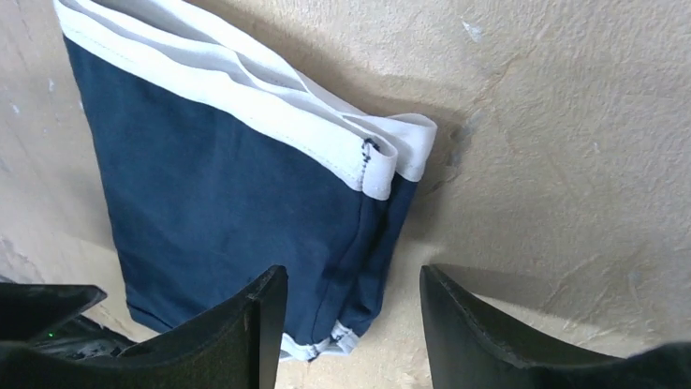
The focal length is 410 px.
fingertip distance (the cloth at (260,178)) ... 50 mm.
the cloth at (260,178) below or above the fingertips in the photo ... Above.
